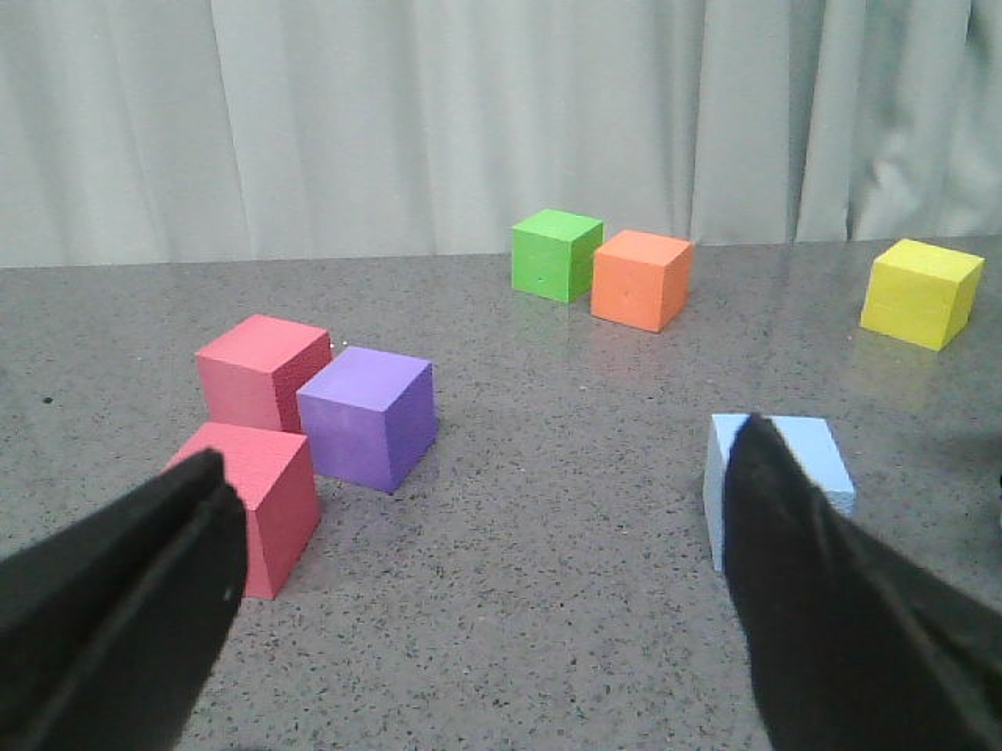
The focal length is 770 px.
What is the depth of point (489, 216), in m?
0.78
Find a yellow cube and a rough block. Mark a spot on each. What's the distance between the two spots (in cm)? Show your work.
Yellow cube: at (924, 285), depth ≈ 58.5 cm
Rough block: at (266, 462), depth ≈ 39.4 cm
Offset in the image plane ≈ 45.1 cm
Depth offset = 58.5 - 39.4 = 19.1 cm
Straight-line distance = √(offset in the image plane² + depth offset²) = √(45.1² + 19.1²) = 49.0 cm
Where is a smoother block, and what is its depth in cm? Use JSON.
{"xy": [642, 266], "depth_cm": 61.0}
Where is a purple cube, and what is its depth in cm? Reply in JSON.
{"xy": [367, 407], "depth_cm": 43.7}
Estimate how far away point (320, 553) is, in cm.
42.1
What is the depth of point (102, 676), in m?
0.07
